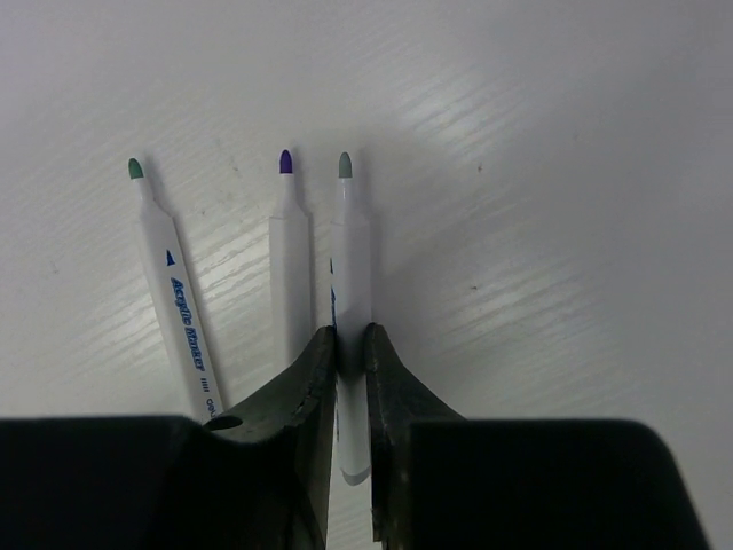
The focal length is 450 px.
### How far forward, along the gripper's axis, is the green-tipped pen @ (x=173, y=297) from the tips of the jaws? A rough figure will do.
About 1 cm

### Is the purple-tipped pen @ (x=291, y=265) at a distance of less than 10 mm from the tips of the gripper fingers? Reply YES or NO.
NO

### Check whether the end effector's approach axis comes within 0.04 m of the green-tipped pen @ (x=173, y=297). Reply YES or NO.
NO

